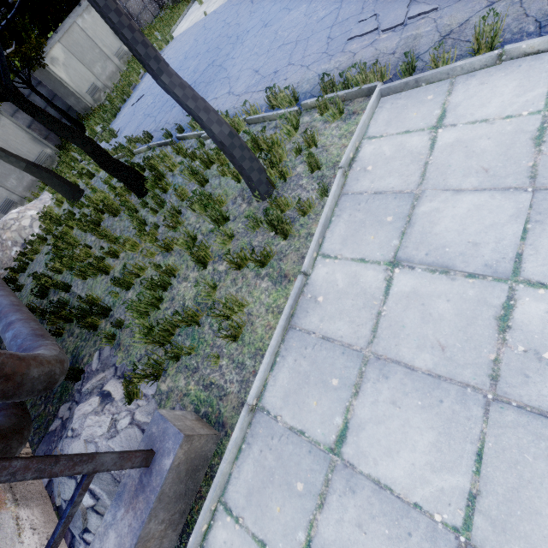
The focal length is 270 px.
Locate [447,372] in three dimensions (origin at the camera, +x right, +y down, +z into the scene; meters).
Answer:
(1.50, 0.86, 2.37)

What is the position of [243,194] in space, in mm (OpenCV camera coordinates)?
(-571, -1488, 5148)

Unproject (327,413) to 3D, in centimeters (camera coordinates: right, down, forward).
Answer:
(53, 139, 274)

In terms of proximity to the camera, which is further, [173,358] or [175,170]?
[175,170]

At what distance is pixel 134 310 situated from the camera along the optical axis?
517 centimetres

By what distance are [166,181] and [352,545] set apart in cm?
727

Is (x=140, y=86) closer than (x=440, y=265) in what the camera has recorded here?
No

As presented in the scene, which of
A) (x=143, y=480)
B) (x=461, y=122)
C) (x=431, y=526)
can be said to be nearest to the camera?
(x=431, y=526)

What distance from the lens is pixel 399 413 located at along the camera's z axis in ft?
7.95

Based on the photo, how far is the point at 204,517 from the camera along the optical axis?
279cm

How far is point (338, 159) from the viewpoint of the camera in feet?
13.8

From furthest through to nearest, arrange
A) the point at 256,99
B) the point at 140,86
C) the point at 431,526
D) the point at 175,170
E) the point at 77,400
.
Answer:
the point at 140,86, the point at 175,170, the point at 256,99, the point at 77,400, the point at 431,526

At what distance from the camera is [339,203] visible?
383 cm

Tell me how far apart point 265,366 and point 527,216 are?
9.88 feet

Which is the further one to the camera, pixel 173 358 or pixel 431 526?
pixel 173 358

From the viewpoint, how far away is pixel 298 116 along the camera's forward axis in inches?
202

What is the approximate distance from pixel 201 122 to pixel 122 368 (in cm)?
419

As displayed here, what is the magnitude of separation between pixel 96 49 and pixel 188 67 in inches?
465

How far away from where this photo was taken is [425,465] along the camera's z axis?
219cm

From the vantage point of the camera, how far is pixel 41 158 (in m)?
16.3

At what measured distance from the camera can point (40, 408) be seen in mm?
5664

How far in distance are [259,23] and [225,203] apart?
25.1 feet

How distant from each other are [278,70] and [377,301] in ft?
21.2
